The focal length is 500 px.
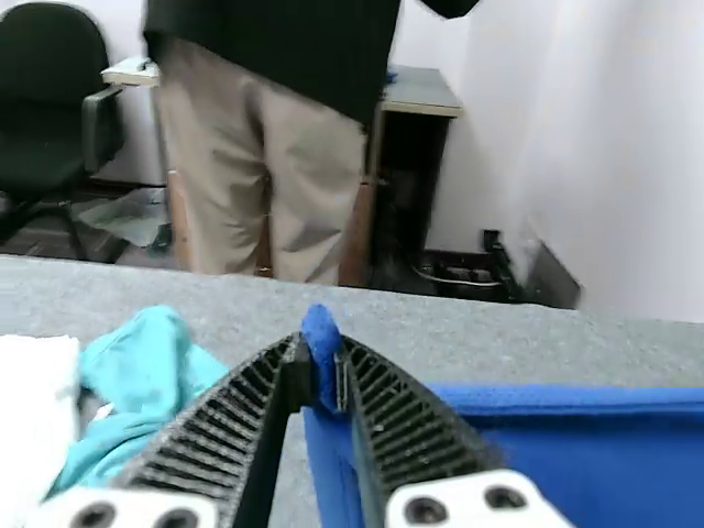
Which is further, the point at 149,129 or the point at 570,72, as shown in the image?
the point at 149,129

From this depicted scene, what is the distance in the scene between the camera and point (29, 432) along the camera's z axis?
406 mm

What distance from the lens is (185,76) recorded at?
0.809m

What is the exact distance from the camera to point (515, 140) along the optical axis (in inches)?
63.88

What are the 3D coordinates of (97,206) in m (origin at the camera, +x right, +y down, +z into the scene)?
(-1.001, -0.214, 2.077)

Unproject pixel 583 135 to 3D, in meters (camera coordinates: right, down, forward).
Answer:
(0.626, -0.314, 1.290)

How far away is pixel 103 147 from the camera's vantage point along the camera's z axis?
1641mm

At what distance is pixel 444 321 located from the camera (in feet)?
2.020

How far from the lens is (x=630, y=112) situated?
1.103m

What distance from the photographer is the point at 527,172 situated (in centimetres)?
161.5

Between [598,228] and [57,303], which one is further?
[598,228]

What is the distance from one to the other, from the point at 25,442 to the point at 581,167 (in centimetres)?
131.8

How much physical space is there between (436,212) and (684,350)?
133.7cm

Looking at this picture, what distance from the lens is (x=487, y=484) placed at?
0.244 ft

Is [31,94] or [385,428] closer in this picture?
[385,428]

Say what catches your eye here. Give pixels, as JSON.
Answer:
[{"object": "turquoise shirt", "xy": [144, 380]}]

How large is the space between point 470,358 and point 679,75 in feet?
2.563

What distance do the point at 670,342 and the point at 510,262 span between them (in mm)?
1181
